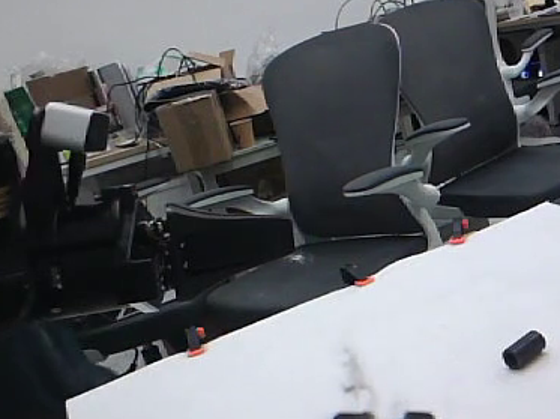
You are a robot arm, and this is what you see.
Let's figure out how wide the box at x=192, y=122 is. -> 19 cm.
